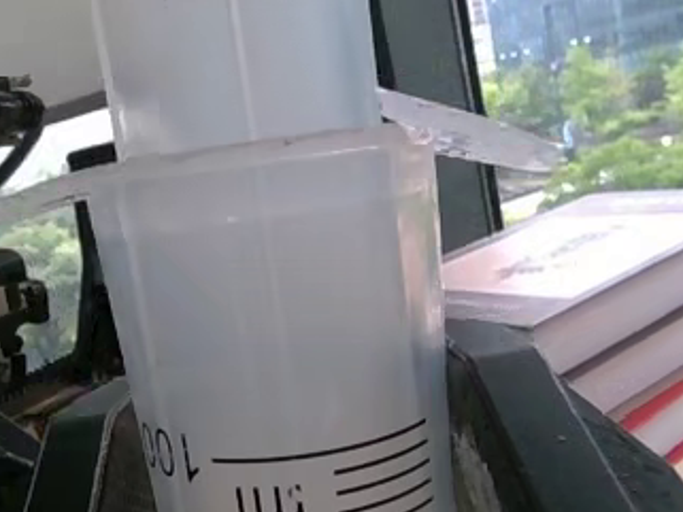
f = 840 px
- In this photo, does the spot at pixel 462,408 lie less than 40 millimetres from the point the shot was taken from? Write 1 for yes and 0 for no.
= 0
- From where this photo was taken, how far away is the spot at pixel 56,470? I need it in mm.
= 74
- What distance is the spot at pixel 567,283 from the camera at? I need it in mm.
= 509
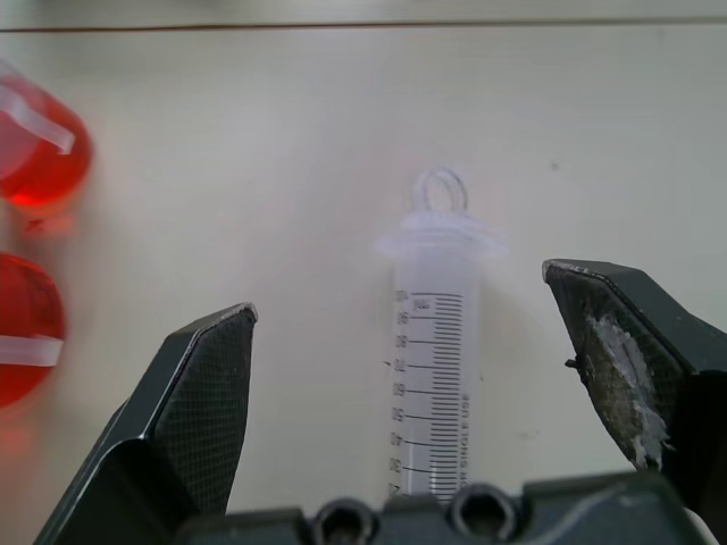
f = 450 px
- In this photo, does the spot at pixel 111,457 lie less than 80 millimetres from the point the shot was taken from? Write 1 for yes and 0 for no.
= 1
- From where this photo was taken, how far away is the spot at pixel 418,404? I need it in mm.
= 170
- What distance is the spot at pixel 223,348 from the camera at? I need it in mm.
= 84
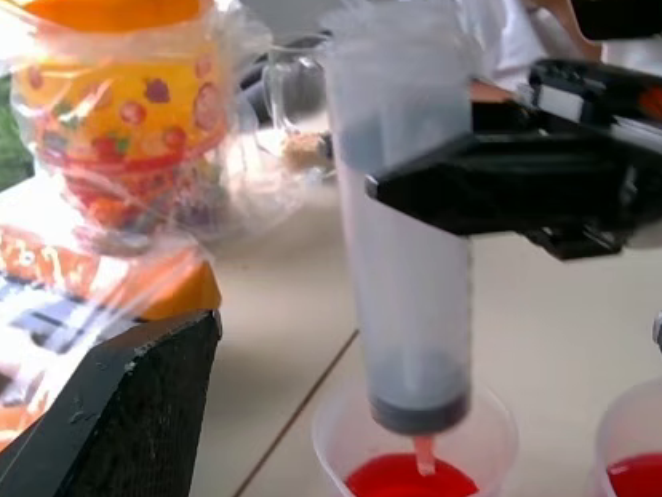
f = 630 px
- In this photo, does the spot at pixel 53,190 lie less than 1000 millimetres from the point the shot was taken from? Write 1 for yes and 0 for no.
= 1
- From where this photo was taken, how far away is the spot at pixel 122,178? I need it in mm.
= 457
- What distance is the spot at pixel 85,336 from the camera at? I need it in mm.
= 322
